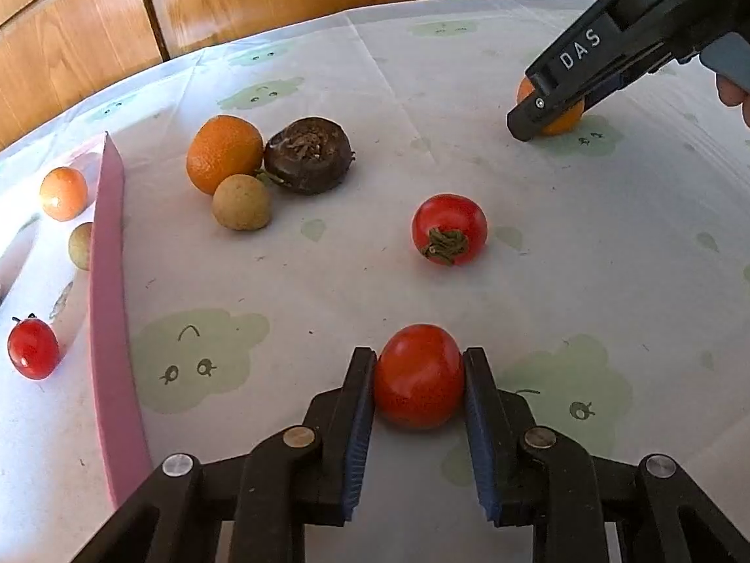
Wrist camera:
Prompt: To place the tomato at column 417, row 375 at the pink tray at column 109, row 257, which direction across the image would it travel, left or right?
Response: left

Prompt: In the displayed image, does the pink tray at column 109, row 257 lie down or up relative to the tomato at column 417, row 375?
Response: up

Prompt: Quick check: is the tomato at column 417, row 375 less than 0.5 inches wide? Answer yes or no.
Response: no

